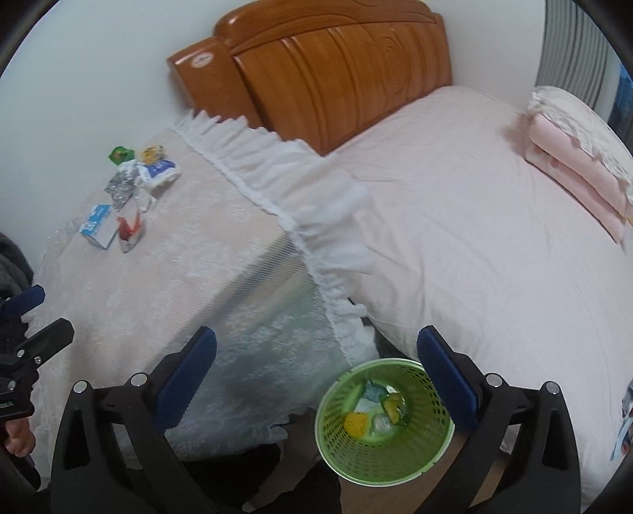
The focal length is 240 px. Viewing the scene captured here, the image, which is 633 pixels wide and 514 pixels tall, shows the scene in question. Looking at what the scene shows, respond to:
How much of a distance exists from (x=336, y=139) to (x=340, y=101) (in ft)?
0.46

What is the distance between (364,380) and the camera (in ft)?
1.91

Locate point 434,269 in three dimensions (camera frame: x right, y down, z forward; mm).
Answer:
(273, 19, 517)

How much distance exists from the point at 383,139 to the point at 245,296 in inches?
30.97

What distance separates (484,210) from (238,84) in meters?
0.75

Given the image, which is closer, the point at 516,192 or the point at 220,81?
the point at 220,81

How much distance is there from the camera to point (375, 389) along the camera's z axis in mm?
591

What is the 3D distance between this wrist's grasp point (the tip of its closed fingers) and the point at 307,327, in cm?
21.6

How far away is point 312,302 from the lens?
304 millimetres

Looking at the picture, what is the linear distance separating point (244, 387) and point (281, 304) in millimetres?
187

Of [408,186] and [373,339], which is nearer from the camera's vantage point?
[373,339]

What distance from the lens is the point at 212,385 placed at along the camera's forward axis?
0.29 m

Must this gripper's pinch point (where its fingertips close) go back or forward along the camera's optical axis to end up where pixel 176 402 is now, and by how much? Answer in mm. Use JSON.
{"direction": "back", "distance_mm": 61}

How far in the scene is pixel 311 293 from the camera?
0.29 metres

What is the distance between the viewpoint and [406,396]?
0.57 m

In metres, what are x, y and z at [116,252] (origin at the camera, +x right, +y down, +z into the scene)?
(-0.304, -0.012, 0.283)

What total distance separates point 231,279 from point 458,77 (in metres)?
1.72

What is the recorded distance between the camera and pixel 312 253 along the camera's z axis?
26.2cm

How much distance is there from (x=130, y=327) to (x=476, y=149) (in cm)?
108.5

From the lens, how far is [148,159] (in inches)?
15.22

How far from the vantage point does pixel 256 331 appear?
27.6cm

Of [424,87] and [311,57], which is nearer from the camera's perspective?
[311,57]

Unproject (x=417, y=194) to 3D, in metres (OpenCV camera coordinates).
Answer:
(0.289, -0.188, 0.632)

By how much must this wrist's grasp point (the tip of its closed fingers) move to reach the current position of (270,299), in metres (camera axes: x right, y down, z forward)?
(-0.051, 0.006, 0.132)

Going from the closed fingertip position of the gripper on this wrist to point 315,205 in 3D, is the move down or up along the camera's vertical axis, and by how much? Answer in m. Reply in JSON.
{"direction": "up", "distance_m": 0.092}

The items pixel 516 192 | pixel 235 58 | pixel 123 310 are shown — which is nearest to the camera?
pixel 123 310

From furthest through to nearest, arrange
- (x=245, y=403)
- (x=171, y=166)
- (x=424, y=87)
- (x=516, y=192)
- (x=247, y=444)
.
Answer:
(x=424, y=87), (x=516, y=192), (x=247, y=444), (x=245, y=403), (x=171, y=166)
